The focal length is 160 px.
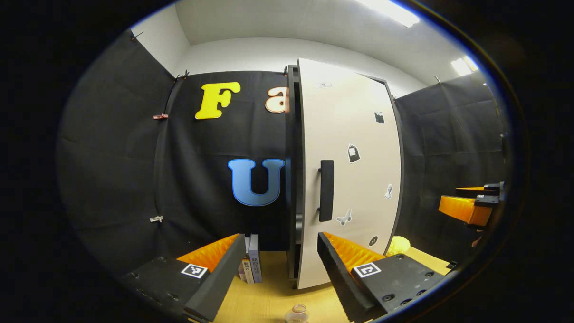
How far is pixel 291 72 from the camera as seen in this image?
1.406 feet

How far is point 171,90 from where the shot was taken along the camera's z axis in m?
0.762

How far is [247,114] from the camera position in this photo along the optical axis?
0.883 meters

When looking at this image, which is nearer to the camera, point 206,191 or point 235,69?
point 206,191

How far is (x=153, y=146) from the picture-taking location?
0.644 metres

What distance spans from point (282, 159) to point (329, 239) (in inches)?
29.69

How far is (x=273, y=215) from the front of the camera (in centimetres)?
83.3

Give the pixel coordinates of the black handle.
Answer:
(326, 190)

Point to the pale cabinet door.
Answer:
[352,180]

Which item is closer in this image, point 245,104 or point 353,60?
point 245,104

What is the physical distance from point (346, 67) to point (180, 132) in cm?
141.3

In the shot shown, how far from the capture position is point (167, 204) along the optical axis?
2.260 feet

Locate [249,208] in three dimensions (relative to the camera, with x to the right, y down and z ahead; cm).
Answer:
(-21.7, 31.0, 81.9)

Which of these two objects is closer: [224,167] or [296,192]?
[296,192]

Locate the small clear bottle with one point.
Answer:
(297,318)

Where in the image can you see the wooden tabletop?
(266, 299)

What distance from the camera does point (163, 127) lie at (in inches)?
28.13

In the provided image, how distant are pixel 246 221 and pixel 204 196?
0.299m

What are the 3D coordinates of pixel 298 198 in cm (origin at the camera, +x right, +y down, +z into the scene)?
(3.0, 11.1, 38.6)

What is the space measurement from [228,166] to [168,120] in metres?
0.555

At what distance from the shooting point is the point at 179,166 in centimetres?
75.4
